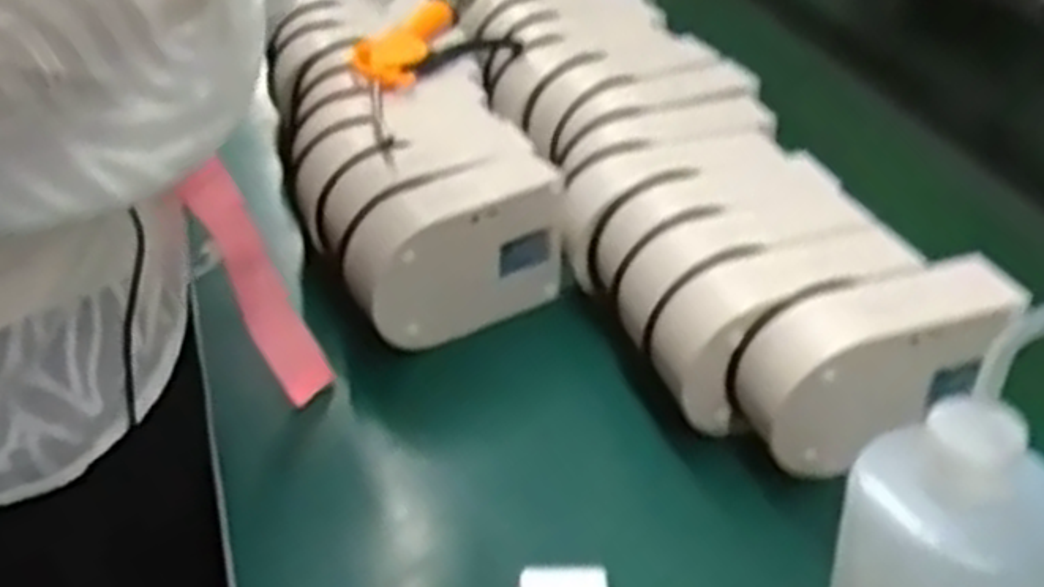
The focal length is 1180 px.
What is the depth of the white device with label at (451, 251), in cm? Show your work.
Edge pixels: (342, 276), (560, 191)
Physical span ≈ 14.8 cm
Apparent span = √((560 − 342)² + (276 − 191)²) = 234 px
Depth = focal length × physical span ÷ apparent span = 1180 × 14.8 ÷ 234 = 74.6 cm
